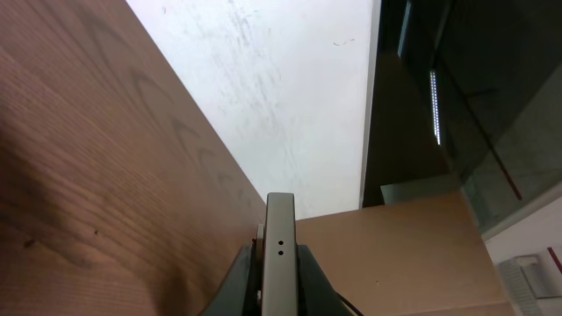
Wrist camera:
<question>Now find how far the point at (519, 122) is from the point at (33, 188). [inches] Roughly is fine.</question>
<answer>about 111 inches</answer>
<question>Can you tell how far the point at (339, 228) is from the camera? [inches] Roughly is fine.</question>
<answer>about 46 inches</answer>
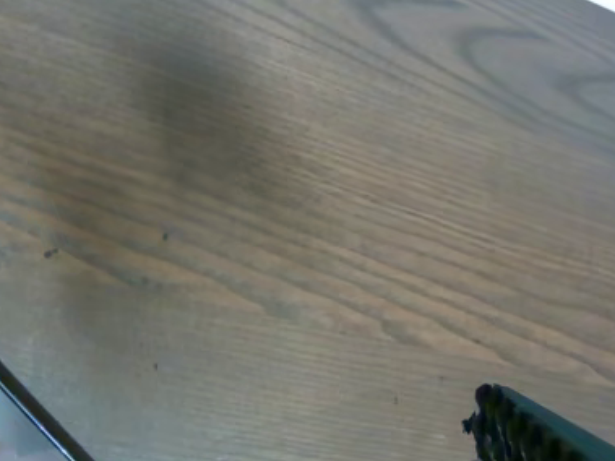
<question>Now find how far the point at (612, 174) is from the point at (581, 41). [inches] Roughly is fine.</question>
<answer>about 5 inches</answer>
<question>Can you tell how far the point at (55, 189) is from the camera? [inches] Roughly is fine.</question>
<answer>about 11 inches</answer>
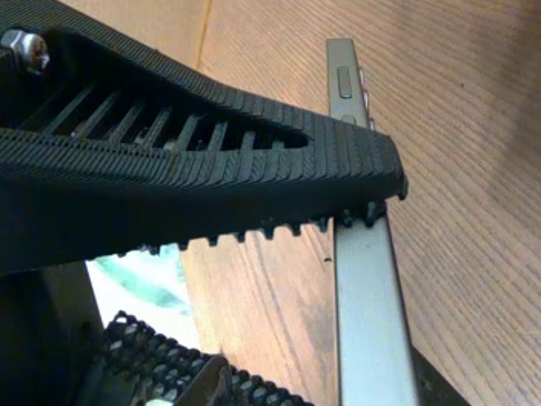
<question>Now find how far the point at (506, 199) is from the point at (83, 360). [inches] Roughly is fine.</question>
<answer>about 6 inches</answer>
<question>Can you tell how far the point at (83, 360) is from the camera? [inches] Roughly is fine.</question>
<answer>about 5 inches</answer>
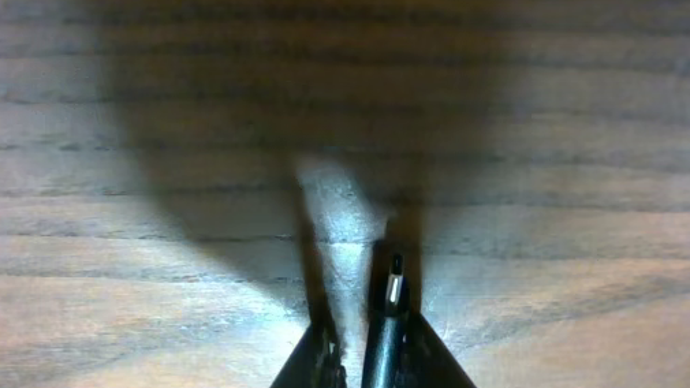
<question>Now find how far the point at (573, 23) is from the point at (11, 86). [inches] Roughly is fine.</question>
<answer>about 3 inches</answer>
<question>Can you tell how far the point at (306, 201) is from the camera? [inches] Roughly is fine.</question>
<answer>about 3 inches</answer>
